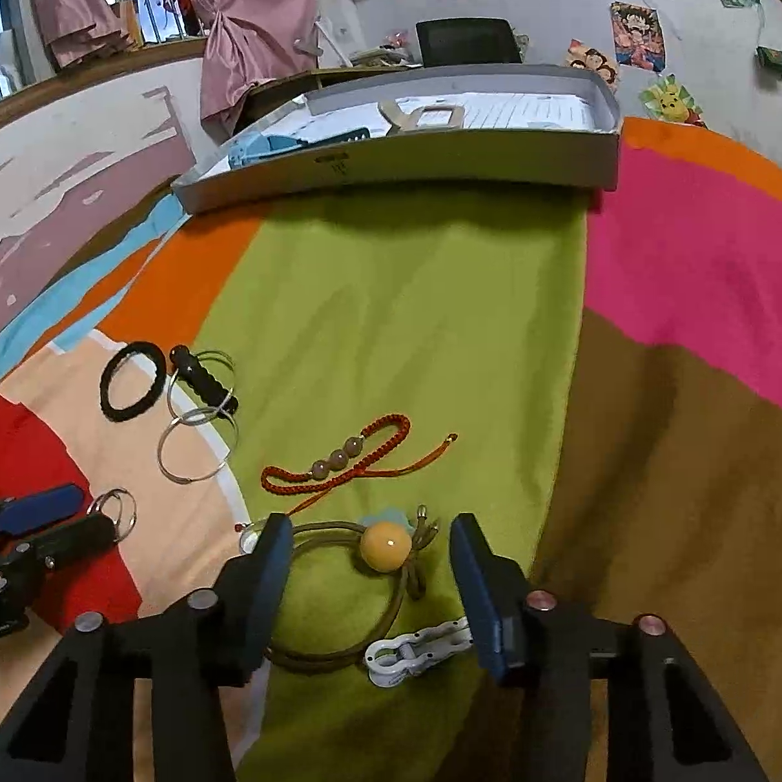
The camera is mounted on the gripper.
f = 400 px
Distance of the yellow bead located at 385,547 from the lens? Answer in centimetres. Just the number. 12.8
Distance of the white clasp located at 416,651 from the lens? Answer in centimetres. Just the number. 10.6
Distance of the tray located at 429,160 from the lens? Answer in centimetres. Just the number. 17.8
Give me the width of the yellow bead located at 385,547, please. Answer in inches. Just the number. 0.7
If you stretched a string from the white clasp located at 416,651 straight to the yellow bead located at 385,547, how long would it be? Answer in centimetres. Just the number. 3.7
